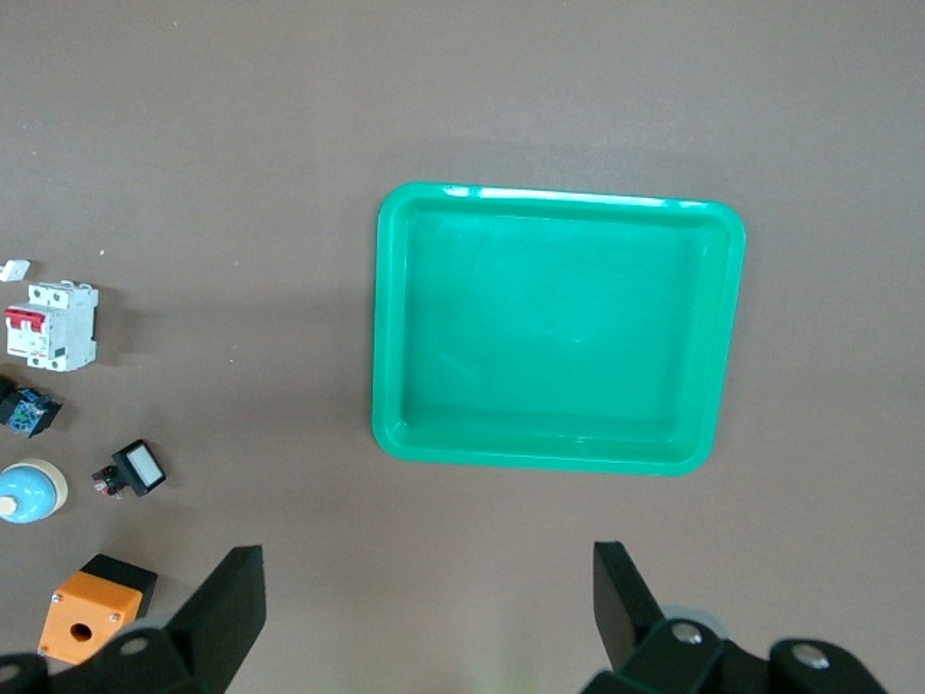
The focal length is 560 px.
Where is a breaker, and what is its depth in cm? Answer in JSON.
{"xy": [49, 328], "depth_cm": 49.2}
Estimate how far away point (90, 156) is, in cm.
51.8
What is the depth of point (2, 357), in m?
0.562
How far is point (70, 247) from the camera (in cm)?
53.7
